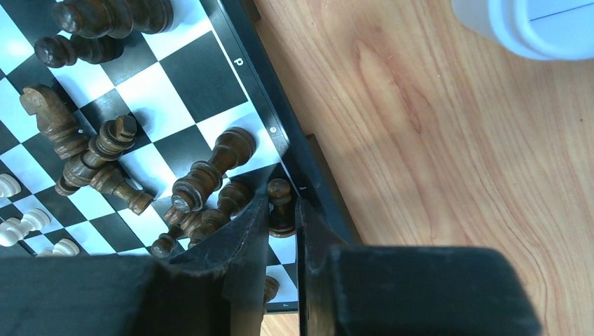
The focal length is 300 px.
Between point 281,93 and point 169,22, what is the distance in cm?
5.3

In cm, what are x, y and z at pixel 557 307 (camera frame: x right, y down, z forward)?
(14.2, 7.6, 16.1)

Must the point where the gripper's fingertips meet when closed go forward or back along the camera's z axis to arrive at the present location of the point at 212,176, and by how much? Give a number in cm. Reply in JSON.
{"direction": "back", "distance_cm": 3.5}

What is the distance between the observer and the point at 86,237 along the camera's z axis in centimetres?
22.2

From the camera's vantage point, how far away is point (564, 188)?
129 mm

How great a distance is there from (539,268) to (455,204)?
0.189ft

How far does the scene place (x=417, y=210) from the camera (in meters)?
0.15

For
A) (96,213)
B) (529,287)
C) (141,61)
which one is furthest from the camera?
(96,213)

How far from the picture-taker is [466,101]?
123 mm

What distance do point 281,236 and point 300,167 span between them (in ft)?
0.12

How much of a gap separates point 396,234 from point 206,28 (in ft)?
0.46

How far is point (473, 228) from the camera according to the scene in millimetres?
151

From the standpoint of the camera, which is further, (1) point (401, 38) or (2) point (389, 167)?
(2) point (389, 167)

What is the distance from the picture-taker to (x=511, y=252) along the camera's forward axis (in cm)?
15.2

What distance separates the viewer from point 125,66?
139 millimetres

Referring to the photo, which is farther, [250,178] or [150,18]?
[250,178]

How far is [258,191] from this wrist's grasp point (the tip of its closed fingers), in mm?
14

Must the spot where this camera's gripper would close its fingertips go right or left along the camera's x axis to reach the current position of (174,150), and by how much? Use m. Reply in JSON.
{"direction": "left", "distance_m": 0.056}

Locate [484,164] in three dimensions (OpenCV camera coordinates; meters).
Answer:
(0.085, -0.001, 0.133)

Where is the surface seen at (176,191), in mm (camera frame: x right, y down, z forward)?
(-41, 9, 104)

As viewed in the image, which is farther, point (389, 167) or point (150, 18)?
point (389, 167)

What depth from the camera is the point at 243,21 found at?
11.6 cm

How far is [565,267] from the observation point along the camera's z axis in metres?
0.15

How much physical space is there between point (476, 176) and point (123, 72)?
171 mm

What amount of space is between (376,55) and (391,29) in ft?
0.04

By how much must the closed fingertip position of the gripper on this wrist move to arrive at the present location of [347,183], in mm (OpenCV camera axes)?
(34, -9, 8)

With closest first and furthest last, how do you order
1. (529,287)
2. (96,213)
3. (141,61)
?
1. (141,61)
2. (529,287)
3. (96,213)
